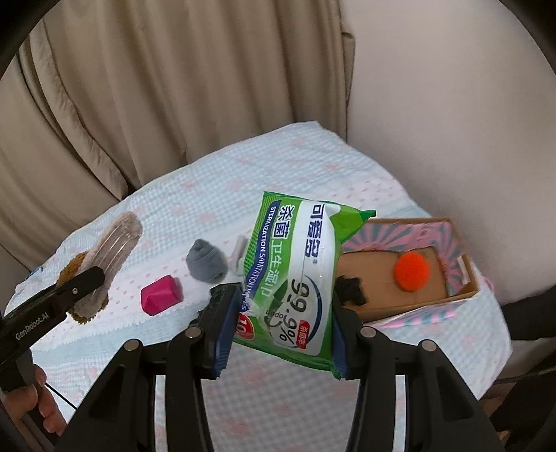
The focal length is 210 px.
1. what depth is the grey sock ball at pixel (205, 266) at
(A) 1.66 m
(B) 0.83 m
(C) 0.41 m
C
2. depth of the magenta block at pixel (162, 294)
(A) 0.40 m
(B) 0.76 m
A
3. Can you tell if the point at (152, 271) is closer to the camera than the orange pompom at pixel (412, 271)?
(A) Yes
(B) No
B
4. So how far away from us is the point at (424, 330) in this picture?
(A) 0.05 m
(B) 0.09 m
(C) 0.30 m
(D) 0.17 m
C
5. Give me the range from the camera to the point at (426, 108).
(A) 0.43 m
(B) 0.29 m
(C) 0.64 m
A
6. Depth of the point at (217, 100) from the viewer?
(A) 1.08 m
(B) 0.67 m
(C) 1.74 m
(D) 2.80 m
B
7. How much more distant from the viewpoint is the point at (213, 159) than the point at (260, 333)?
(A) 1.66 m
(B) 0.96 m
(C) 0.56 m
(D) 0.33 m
C
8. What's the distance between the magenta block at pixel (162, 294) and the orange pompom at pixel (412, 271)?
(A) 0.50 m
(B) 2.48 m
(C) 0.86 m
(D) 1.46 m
A
